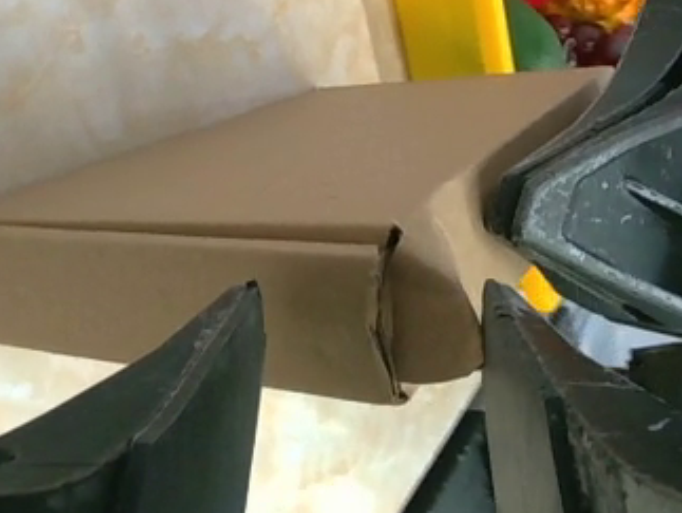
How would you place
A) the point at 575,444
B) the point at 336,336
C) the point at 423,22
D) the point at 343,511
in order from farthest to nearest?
1. the point at 423,22
2. the point at 343,511
3. the point at 336,336
4. the point at 575,444

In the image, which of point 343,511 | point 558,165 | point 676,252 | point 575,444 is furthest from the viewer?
point 343,511

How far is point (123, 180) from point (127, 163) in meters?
0.03

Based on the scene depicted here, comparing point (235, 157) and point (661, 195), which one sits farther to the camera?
point (235, 157)

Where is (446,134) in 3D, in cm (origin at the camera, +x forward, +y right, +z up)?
(21.5, 2.8, 3.2)

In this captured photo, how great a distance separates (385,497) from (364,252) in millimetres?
306

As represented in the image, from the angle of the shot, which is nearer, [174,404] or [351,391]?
[174,404]

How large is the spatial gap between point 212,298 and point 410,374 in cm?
4.4

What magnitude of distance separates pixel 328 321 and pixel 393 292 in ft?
0.04

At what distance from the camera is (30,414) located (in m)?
0.24

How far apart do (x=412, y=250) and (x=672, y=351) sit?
44.6 cm

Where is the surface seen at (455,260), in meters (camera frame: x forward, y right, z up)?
(0.152, 0.021, -0.001)

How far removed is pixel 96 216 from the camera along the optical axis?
18.6 cm

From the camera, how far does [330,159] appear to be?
20.8 cm

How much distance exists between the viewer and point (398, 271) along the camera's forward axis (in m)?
0.15

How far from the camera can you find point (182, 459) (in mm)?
88

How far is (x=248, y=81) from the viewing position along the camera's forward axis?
1.072ft

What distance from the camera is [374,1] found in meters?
0.42

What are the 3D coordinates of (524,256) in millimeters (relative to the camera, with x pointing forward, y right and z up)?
(182, 41, 0)

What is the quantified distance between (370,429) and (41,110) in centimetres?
23.7

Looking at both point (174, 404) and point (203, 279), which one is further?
point (203, 279)

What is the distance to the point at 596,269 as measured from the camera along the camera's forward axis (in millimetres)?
183

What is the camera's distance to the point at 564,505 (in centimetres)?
7.8
